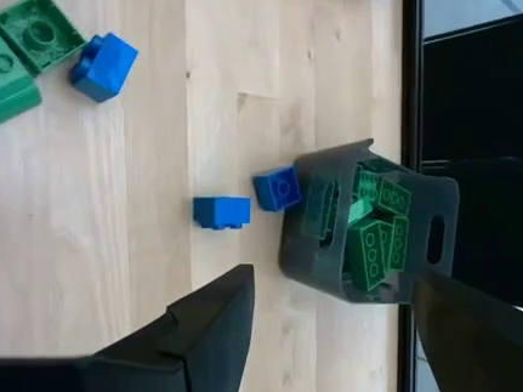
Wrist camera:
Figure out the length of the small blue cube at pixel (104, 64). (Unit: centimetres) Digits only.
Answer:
4.1
